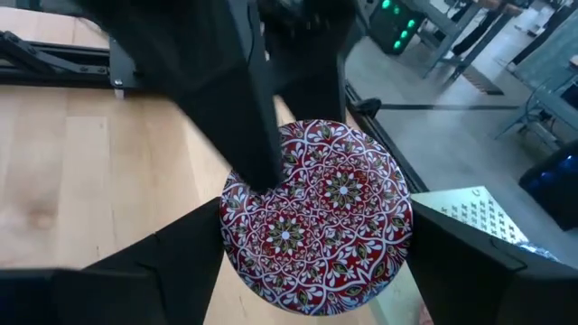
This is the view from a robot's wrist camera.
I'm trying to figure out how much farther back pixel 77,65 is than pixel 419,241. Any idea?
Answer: 31.2 centimetres
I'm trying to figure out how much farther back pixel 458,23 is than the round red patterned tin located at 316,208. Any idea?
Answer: 263.8 centimetres
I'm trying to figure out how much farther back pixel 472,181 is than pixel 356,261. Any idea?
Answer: 205.1 centimetres
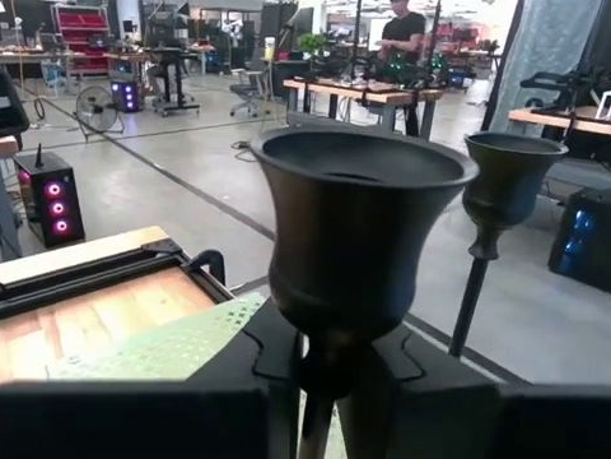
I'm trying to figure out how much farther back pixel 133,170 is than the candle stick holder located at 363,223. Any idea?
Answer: 372.3 centimetres
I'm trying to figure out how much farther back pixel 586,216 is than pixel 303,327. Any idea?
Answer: 223.6 centimetres
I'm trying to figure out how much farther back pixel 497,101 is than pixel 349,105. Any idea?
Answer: 98.6 centimetres
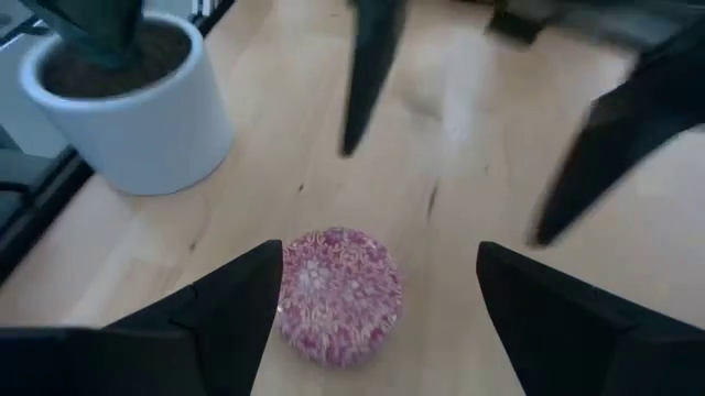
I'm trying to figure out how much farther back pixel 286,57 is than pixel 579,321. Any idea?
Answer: 26.3 centimetres
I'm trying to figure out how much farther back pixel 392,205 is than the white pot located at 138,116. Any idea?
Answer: 5.0 centimetres
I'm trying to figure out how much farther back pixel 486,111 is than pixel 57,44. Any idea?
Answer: 9.1 centimetres
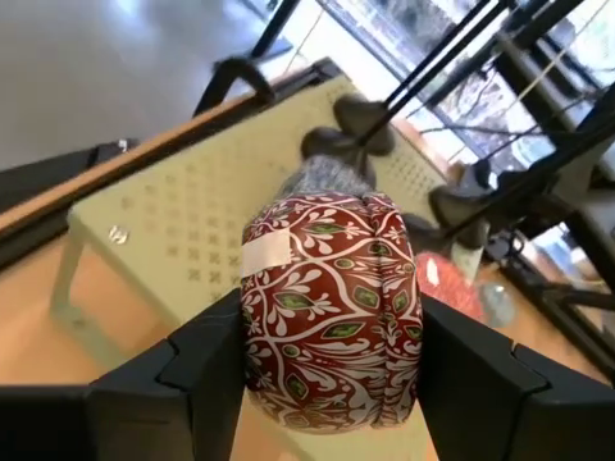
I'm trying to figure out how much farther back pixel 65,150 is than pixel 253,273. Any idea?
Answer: 121.5 centimetres
